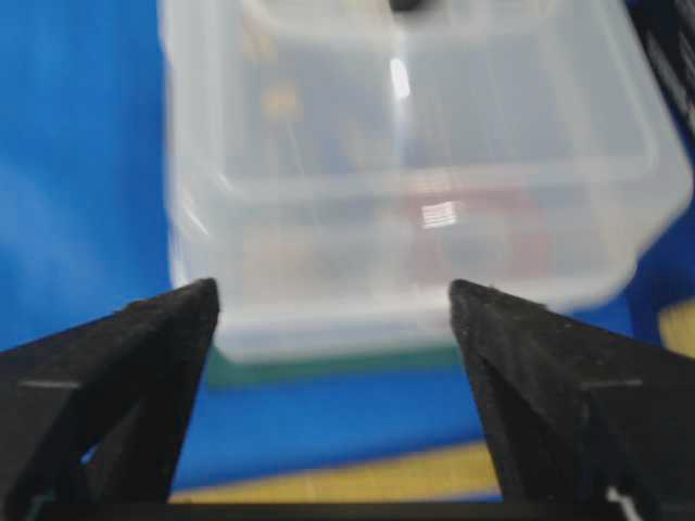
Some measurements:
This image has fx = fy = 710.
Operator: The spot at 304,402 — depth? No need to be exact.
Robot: 13 in
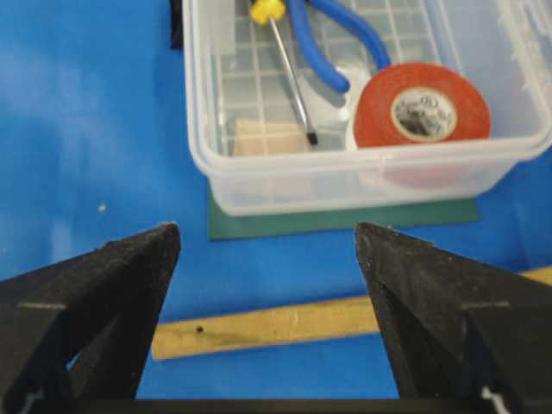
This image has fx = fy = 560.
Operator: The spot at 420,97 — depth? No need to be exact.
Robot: 13 in
